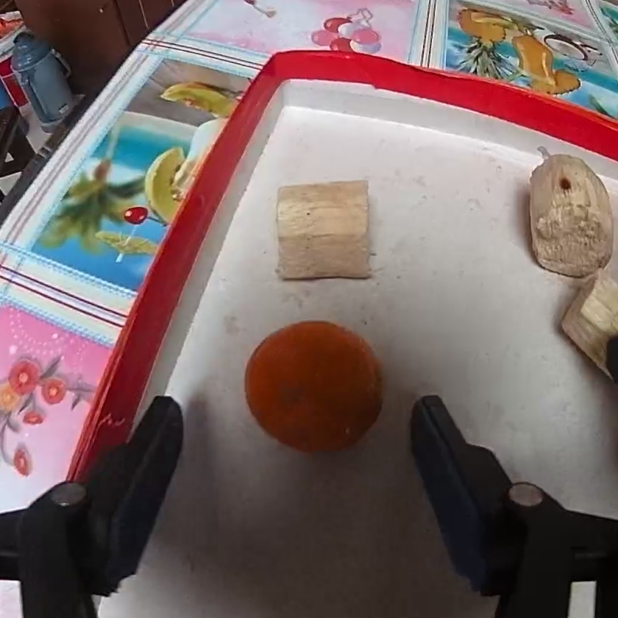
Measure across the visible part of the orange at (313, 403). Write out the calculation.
Real size ≈ 3.3 cm
Opposite edges: (313, 321), (313, 453)
Size in pixels = 453 − 321 = 132 px
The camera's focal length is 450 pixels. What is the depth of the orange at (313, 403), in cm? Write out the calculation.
Depth = focal length × real size ÷ size in pixels = 450 × 3.3 ÷ 132 = 11.2 cm
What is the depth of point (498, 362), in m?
0.13
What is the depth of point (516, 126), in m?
0.17
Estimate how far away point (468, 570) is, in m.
0.07
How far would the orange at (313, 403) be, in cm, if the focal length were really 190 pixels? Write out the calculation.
Depth = focal length × real size ÷ size in pixels = 190 × 3.3 ÷ 132 = 4.8 cm
